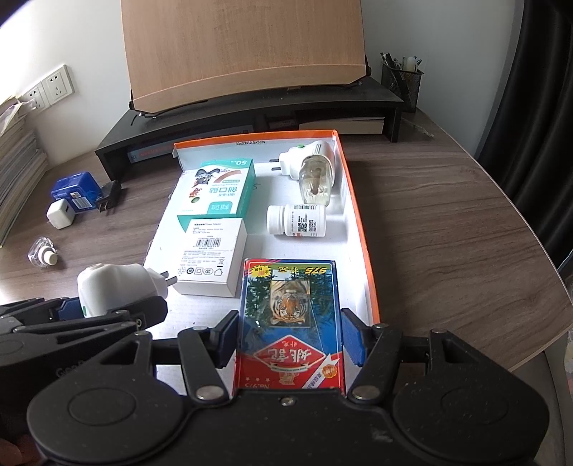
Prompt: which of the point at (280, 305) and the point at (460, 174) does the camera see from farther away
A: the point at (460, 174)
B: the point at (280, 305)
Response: A: the point at (460, 174)

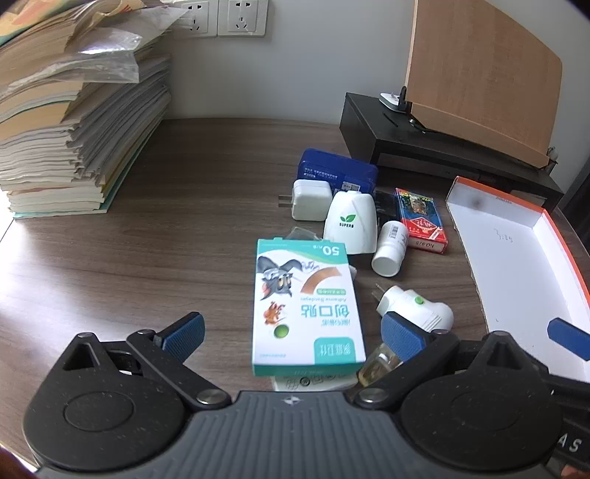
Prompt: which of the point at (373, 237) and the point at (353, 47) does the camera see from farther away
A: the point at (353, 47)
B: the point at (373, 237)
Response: A: the point at (353, 47)

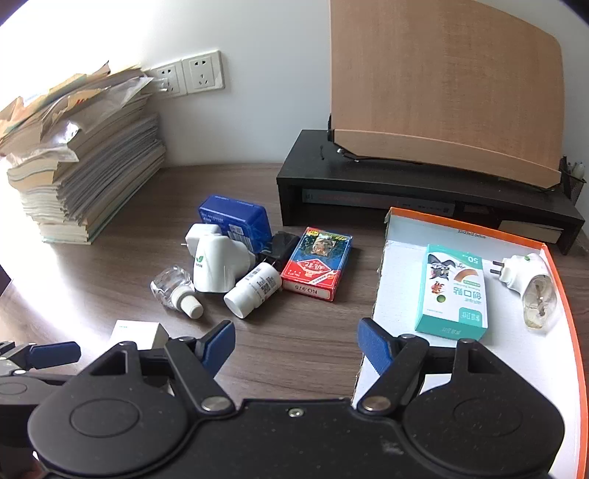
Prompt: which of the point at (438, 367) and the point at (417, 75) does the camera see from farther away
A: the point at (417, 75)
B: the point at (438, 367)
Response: A: the point at (417, 75)

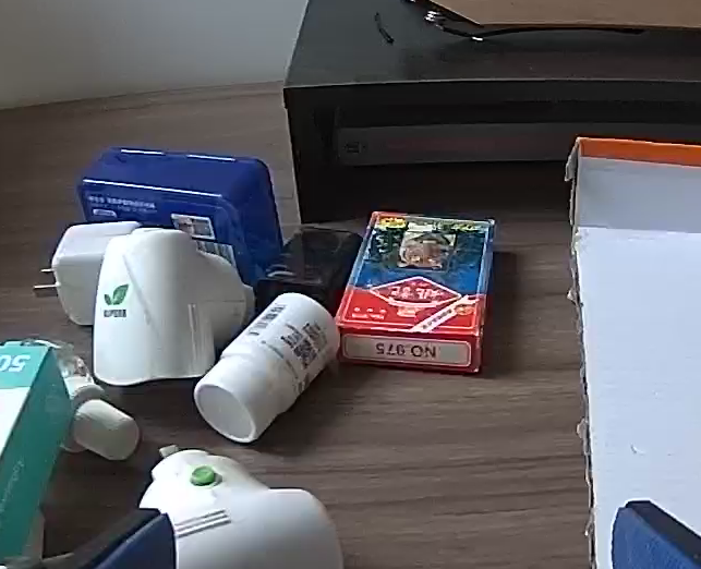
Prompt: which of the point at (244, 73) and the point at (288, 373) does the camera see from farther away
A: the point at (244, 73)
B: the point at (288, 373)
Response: A: the point at (244, 73)

